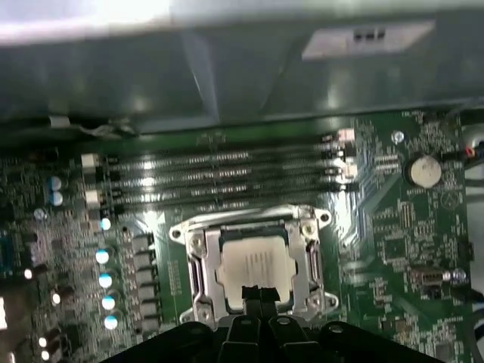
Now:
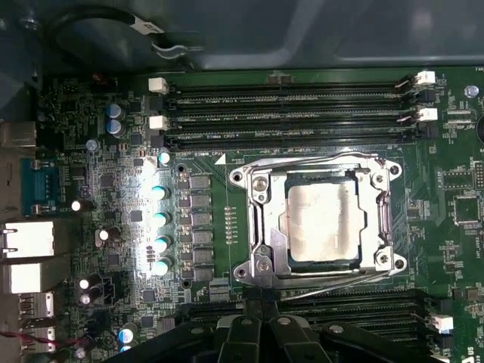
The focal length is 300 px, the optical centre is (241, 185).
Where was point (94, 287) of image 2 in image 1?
[55, 340]
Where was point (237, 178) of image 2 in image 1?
[176, 235]
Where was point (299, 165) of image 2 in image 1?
[233, 221]
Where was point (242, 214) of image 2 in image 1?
[183, 267]
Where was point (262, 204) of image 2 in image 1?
[200, 258]
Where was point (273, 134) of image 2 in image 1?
[208, 191]
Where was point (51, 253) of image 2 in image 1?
[5, 326]
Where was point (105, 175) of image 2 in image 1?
[55, 239]
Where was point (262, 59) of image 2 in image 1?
[192, 122]
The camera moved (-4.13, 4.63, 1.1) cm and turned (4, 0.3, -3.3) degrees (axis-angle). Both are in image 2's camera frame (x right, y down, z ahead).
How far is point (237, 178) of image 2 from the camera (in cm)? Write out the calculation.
Match in image 1: (176, 235)
Lens distortion: small
Without the rotation = (176, 235) rotated by (-4, -0.3, 3.3) degrees = (170, 253)
Disparity in y = 253 - 178 = 75 px
Pixels from centre = 253 - 185 = 68 px
Depth = (focal length * move down - pixels from centre * move ahead) / disparity = (300 * 4.63 - 68 * 1.1) / 75 = (1389 - 74.8) / 75 = 1314.2 / 75 = 17.5 cm
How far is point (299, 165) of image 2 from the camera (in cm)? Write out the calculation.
Match in image 1: (233, 221)
Lens distortion: small
Without the rotation = (233, 221) rotated by (-4, -0.3, 3.3) degrees = (229, 242)
Disparity in y = 242 - 165 = 77 px
Pixels from centre = 242 - 185 = 57 px
Depth = (focal length * move down - pixels from centre * move ahead) / disparity = (300 * 4.63 - 57 * 1.1) / 77 = (1389 - 62.7) / 77 = 1326.3 / 77 = 17.2 cm
